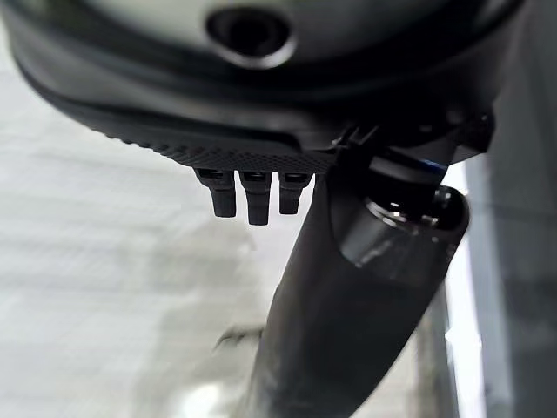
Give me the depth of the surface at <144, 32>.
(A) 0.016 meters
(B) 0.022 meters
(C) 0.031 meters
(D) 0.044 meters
(D) 0.044 meters
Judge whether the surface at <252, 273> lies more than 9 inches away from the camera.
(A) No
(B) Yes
(B) Yes
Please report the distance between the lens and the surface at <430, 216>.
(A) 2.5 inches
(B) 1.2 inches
(A) 2.5 inches
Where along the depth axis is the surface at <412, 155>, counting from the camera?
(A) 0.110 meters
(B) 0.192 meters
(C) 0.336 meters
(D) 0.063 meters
(D) 0.063 meters
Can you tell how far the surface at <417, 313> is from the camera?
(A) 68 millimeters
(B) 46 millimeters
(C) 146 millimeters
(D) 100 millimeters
(A) 68 millimeters
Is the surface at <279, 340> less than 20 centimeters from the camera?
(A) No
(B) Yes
(B) Yes
